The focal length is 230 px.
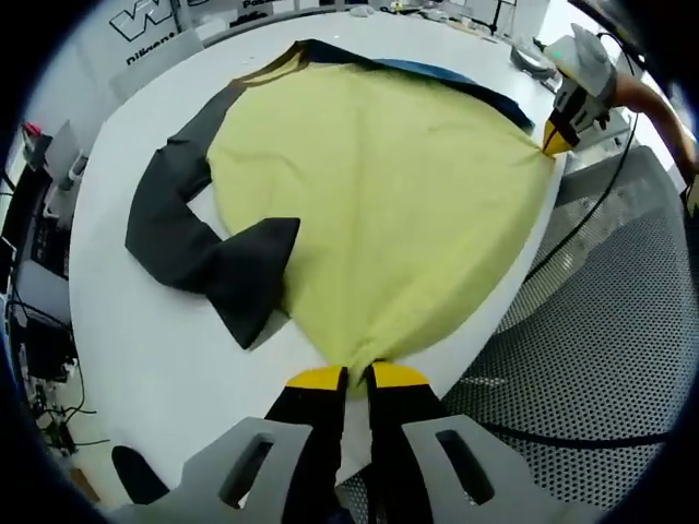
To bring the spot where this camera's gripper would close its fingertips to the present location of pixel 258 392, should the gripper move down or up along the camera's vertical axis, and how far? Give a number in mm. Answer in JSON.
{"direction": "down", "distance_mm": 25}

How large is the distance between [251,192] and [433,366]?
0.168m

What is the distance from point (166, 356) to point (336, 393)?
13.0cm

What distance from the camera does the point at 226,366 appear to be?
0.117 metres

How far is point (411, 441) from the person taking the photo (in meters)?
0.049

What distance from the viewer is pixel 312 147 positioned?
0.166 meters

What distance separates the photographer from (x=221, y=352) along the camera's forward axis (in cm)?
12.1

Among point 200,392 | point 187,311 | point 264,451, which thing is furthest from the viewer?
point 187,311

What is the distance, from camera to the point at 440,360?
118 mm

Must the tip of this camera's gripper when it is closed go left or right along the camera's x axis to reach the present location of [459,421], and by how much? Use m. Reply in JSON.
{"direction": "right", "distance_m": 0.035}

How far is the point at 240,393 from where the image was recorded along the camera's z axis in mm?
109

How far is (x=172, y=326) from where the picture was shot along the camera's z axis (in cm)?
12.4

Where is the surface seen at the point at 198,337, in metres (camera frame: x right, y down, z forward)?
(-0.104, 0.051, 0.123)

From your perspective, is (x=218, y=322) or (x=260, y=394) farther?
(x=218, y=322)

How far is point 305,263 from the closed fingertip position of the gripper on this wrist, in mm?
57

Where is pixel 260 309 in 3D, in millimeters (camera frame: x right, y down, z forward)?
(-51, 26, 117)

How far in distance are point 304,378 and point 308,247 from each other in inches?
3.01

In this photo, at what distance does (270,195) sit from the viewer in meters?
0.151

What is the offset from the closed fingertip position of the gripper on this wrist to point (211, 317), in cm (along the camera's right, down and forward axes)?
(-9.4, -1.3, 0.7)

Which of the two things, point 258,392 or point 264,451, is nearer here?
point 264,451

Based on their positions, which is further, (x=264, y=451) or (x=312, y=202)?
(x=312, y=202)

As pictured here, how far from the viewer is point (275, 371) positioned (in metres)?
0.117

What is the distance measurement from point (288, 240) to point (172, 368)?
0.406 ft

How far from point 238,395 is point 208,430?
3.6 cm

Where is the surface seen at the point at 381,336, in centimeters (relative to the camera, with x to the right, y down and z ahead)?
(1.4, 3.8, 11.2)

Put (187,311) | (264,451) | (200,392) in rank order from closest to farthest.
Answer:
(264,451)
(200,392)
(187,311)

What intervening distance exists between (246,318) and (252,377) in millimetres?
36
